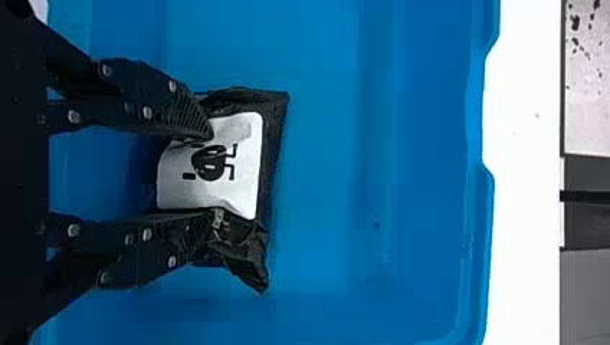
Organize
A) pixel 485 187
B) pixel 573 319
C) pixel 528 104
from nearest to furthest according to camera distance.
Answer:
pixel 485 187, pixel 528 104, pixel 573 319

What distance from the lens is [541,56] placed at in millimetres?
301

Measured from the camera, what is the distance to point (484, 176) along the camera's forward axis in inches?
7.63

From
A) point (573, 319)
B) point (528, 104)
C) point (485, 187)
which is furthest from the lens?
point (573, 319)

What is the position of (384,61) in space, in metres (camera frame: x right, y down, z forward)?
(0.060, -0.088, 0.248)

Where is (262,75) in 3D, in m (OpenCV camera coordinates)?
(-0.036, -0.074, 0.240)

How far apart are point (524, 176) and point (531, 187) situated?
1.4 centimetres

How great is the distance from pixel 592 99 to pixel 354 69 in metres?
1.714

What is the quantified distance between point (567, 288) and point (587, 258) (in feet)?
0.572

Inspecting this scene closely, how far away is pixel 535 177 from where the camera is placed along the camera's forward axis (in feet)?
0.983

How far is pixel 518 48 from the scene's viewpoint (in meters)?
0.298

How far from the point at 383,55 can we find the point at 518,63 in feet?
0.494

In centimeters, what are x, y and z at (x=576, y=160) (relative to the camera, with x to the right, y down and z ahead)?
(118.0, -4.8, 137.2)

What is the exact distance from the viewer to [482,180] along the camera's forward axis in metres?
0.194

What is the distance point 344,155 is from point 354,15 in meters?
0.116

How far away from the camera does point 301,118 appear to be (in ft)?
0.805

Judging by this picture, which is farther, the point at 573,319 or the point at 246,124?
the point at 573,319

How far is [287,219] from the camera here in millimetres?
241

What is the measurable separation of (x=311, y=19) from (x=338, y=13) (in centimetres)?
2.3

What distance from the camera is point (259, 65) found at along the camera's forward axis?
0.787ft

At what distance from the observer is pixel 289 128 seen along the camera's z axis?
0.797 feet

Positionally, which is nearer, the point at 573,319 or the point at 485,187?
the point at 485,187

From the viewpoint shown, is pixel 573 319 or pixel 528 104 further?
pixel 573 319
